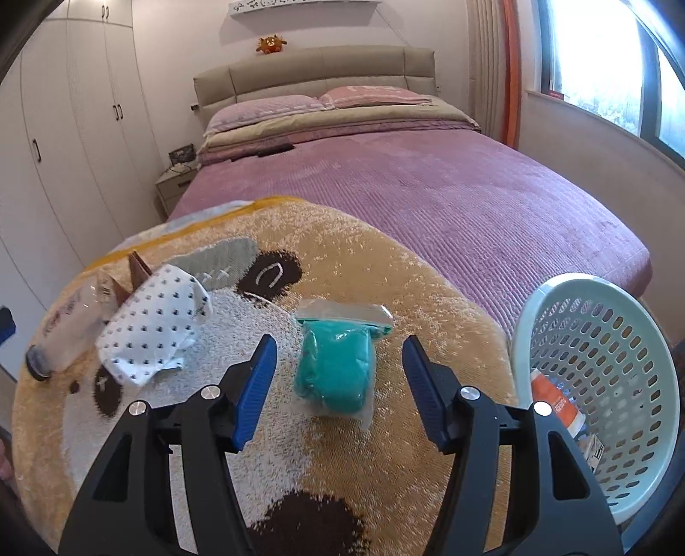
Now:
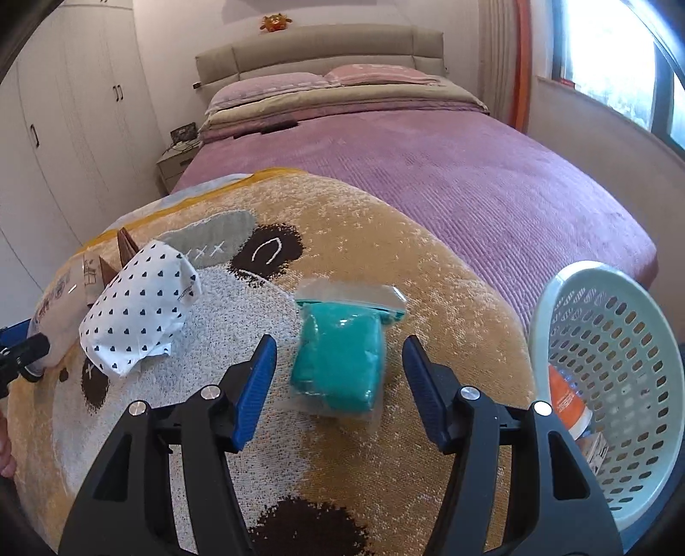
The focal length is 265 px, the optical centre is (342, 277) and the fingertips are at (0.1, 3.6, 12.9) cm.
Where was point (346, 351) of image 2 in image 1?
[341, 361]
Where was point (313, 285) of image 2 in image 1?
[312, 305]
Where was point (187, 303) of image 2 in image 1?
[199, 322]
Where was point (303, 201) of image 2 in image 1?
[301, 229]
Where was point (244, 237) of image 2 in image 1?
[248, 262]
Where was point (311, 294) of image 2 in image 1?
[309, 313]
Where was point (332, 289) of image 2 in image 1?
[328, 309]
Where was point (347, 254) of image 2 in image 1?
[341, 278]
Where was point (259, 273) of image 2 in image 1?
[263, 295]
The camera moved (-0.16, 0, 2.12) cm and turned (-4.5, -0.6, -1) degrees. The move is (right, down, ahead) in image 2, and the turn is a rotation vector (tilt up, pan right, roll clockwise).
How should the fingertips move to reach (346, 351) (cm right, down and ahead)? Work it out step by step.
In image 1: (341, 361)
Lens distortion: small
Without the rotation = (341, 361) rotated by (4.5, 0.6, 1) degrees = (343, 339)
Shift in y = 339 - 351 = -12 px
Pixels from centre = 339 - 277 = 62 px
Depth = (focal length · move down - pixels from centre · move ahead) / shift = (265 · 0 - 62 · 2.12) / (-12) = (0 - 131.44) / (-12) = -131.44 / (-12) = 11.0 cm
Right of the camera = (x - centre x) · depth / focal length = (346 - 342) · 11.0 / 265 = 0.2 cm
Down from the camera = (y - centre y) · depth / focal length = (351 - 277) · 11.0 / 265 = 3.1 cm
From the fingertips = (right, down, depth) - fingertips = (0.2, 3.1, 11.0) - (0.1, 3.6, 12.9) = (0.1, -0.5, -1.9) cm
If I closed now, would that point be between the fingertips? maybe
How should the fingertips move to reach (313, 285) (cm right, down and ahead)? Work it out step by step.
In image 1: (312, 305)
Lens distortion: small
Without the rotation = (312, 305) rotated by (4.5, 0.6, 1) degrees = (315, 284)
Shift in x = 315 - 313 = 2 px, too small to triangulate
Depth ≈ 14.4 cm
Right of the camera = (x - centre x) · depth / focal length = (313 - 342) · 14.4 / 265 = -1.6 cm
Down from the camera = (y - centre y) · depth / focal length = (285 - 277) · 14.4 / 265 = 0.4 cm
From the fingertips = (right, down, depth) - fingertips = (-1.6, 0.4, 14.4) - (0.1, 3.6, 12.9) = (-1.7, -3.2, 1.5) cm
If I closed now, would that point be between the fingertips? no
